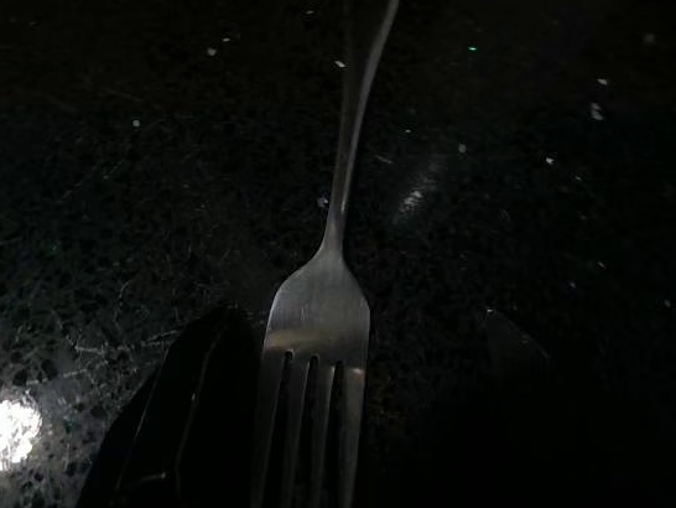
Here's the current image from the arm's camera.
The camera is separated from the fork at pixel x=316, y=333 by 0.102 m.
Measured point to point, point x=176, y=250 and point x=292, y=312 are 0.033 m apart.
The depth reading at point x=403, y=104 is 0.136 m.
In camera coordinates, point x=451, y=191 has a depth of 0.127 m.
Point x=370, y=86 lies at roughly 0.137 m from the camera.
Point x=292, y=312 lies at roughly 0.104 m from the camera.
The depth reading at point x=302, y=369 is 0.099 m.
